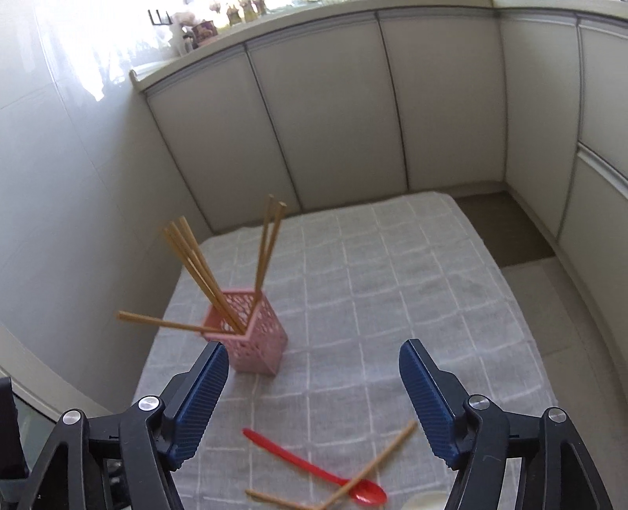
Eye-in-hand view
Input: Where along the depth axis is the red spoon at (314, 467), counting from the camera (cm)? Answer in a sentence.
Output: That's 25.8 centimetres.
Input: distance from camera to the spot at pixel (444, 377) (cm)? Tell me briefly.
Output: Close to 7.1 centimetres.
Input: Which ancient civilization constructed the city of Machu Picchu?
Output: Machu Picchu was constructed by the Inca civilization in the fifteenth century.
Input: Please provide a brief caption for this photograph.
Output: Robot gripper above a cloth-covered kitchen table
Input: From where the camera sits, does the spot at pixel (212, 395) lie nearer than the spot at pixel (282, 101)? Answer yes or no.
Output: yes
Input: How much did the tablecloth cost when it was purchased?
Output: The price of the tablecloth cannot be determined from the photograph.
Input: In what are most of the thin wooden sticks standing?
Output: Most of the thin wooden sticks are standing in a pink openwork container.
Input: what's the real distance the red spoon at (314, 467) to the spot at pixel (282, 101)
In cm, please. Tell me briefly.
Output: Straight line: 88.7 centimetres.
